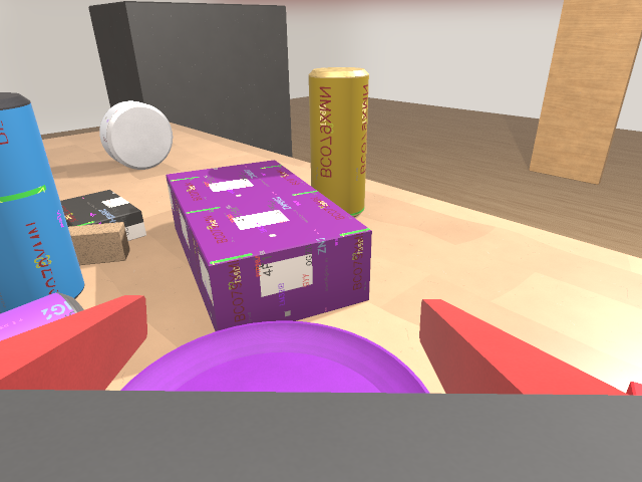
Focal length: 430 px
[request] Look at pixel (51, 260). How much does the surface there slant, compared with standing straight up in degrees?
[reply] 0 degrees
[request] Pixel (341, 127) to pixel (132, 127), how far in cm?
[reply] 31.1 cm
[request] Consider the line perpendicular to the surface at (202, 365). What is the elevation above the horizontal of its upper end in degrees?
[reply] 59 degrees
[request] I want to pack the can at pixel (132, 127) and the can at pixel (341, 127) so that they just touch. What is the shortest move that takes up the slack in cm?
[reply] 25.7 cm
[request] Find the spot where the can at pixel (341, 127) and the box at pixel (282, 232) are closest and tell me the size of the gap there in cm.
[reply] 2.7 cm
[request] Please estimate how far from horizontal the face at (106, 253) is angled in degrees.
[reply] 90 degrees
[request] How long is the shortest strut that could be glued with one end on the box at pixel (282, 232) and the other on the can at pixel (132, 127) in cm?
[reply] 20.8 cm
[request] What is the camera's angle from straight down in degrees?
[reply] 64 degrees
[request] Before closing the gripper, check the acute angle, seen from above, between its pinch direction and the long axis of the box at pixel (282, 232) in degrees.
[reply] 66 degrees
